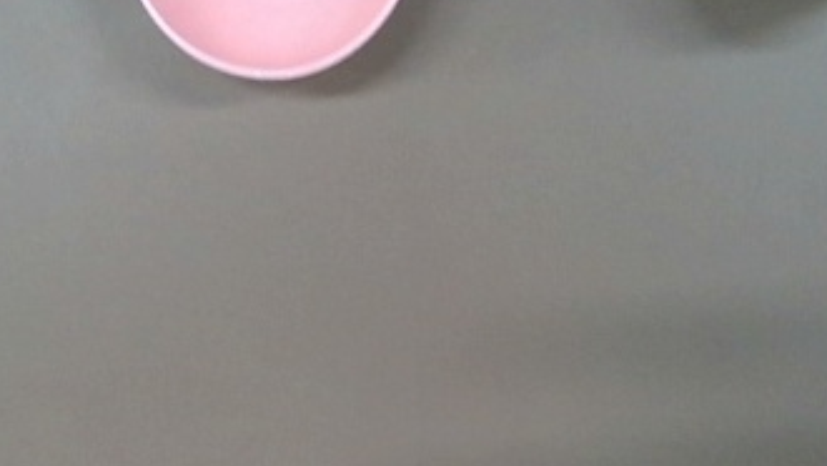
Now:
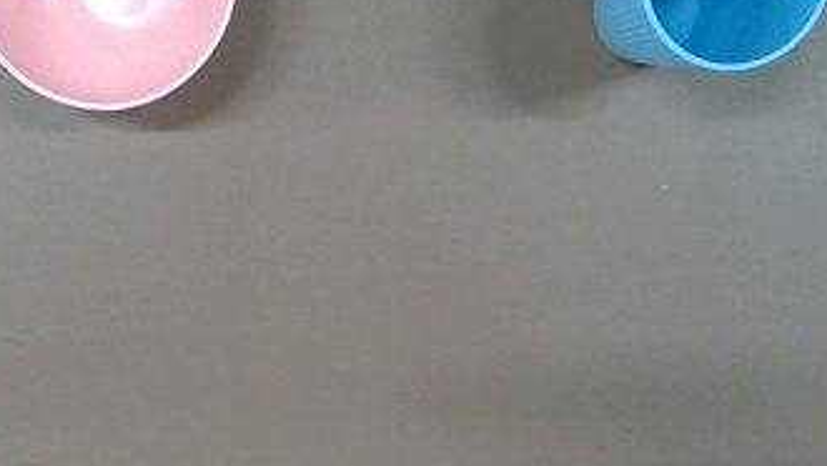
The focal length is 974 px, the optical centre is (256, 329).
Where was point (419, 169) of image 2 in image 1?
[613, 116]
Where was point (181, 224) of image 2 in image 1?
[357, 194]
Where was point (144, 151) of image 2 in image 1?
[313, 119]
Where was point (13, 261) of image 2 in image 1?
[182, 245]
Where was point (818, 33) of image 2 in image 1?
out of view
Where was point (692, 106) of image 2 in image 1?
out of view
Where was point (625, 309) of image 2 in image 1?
out of view
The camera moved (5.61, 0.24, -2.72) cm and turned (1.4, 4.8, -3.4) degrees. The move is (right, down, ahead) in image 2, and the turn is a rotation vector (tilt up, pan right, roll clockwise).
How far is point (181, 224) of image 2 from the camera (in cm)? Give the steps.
Match in image 1: (357, 194)
Lens distortion: small
With the camera's turn undone = (357, 194) rotated by (-1.4, -4.8, 3.4) degrees = (282, 223)
Parallax in x = 282 - 181 = 101 px
Pixels from centre = 282 - 256 = 26 px
Depth = (focal length * move right - pixels from centre * move ahead) / parallax = (974 * 5.61 - 26 * (-2.72)) / 101 = (5464.14 - (-70.72)) / 101 = 5534.86 / 101 = 54.8 cm
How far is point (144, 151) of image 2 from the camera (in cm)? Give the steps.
Match in image 1: (313, 119)
Lens distortion: small
With the camera's turn undone = (313, 119) rotated by (-1.4, -4.8, 3.4) degrees = (243, 145)
Parallax in x = 243 - 144 = 99 px
Pixels from centre = 243 - 256 = -13 px
Depth = (focal length * move right - pixels from centre * move ahead) / parallax = (974 * 5.61 - (-13) * (-2.72)) / 99 = (5464.14 - 35.36) / 99 = 5428.78 / 99 = 54.8 cm
